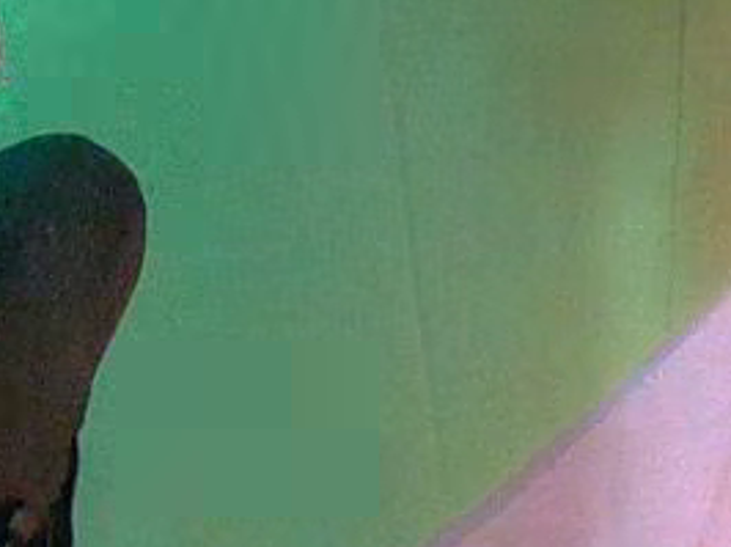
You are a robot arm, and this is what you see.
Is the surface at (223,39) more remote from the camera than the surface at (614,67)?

no

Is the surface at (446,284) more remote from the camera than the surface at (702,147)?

no

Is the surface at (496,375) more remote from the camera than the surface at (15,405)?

yes

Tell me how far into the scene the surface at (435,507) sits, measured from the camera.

31.1 centimetres

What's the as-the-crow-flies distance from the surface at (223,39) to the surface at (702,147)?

18.6 centimetres

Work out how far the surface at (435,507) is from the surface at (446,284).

7.6 centimetres

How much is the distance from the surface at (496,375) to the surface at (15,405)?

23.3 centimetres

